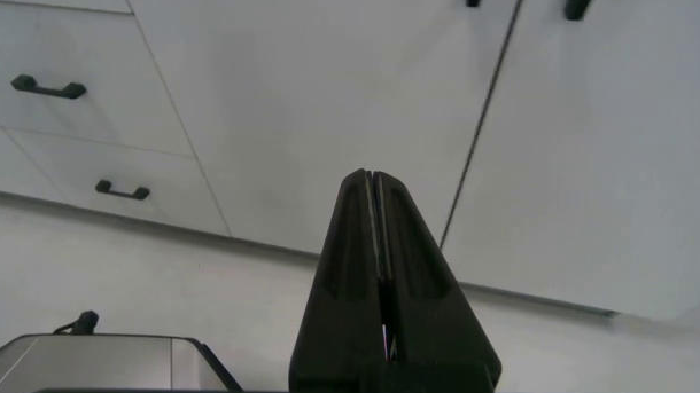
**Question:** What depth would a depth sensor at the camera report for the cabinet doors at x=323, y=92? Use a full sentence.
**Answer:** From the look of it, the cabinet doors at x=323, y=92 are 44 centimetres from the camera.

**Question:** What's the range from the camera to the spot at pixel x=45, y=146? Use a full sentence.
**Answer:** The distance between the lens and the spot at pixel x=45, y=146 is 63 centimetres.

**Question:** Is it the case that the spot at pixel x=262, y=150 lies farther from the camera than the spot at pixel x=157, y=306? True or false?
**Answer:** false

